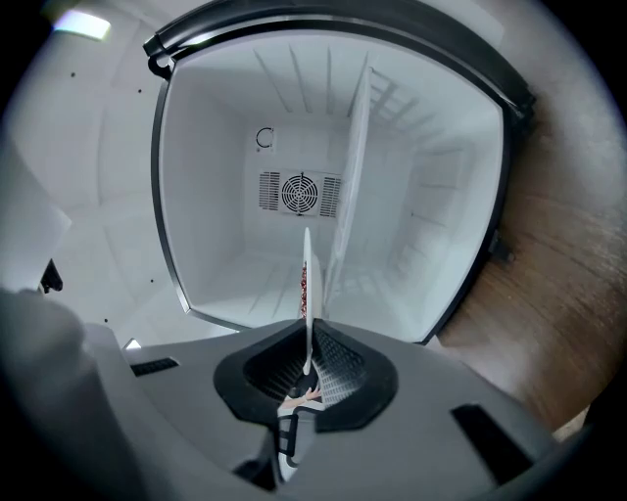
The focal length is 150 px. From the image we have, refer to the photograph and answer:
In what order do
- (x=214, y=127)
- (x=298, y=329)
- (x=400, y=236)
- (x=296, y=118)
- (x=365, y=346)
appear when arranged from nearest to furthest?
(x=365, y=346) < (x=298, y=329) < (x=214, y=127) < (x=296, y=118) < (x=400, y=236)

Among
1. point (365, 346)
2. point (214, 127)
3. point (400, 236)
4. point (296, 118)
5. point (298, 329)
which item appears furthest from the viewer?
point (400, 236)

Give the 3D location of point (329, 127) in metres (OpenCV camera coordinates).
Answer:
(0.034, -0.252, 0.252)

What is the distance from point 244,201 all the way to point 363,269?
345 mm

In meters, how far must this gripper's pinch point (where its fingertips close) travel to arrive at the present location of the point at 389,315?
0.217

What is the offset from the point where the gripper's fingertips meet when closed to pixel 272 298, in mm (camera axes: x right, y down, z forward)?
(-68, 38, 159)

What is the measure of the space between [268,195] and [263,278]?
19.2 centimetres

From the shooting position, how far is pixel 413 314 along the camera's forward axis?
0.232m

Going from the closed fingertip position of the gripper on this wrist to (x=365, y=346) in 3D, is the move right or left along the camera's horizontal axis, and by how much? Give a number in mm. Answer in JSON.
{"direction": "right", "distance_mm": 35}

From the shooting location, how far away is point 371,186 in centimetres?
29.5

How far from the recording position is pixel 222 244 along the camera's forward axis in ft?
0.956

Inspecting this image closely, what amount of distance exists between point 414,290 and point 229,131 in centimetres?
48.0

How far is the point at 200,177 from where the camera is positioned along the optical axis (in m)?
0.194

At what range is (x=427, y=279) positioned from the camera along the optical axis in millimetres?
222

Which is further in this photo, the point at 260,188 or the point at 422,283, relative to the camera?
the point at 260,188

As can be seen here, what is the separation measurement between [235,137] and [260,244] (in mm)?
258

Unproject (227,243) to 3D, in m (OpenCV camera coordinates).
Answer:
(-0.193, -0.016, 0.309)

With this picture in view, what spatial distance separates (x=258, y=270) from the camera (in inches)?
13.31

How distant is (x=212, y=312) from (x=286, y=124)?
393mm

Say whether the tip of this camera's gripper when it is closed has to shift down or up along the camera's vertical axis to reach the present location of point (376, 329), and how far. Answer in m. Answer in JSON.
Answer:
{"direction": "down", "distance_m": 0.080}

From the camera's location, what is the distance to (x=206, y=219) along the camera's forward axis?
23.1 centimetres

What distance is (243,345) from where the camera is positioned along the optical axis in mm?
63

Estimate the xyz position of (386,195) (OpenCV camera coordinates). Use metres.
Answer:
(0.162, -0.122, 0.297)

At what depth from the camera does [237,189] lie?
0.302m

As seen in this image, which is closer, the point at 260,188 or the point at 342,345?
the point at 342,345

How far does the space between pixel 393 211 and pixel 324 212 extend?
158mm

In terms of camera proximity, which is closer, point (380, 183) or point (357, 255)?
point (380, 183)
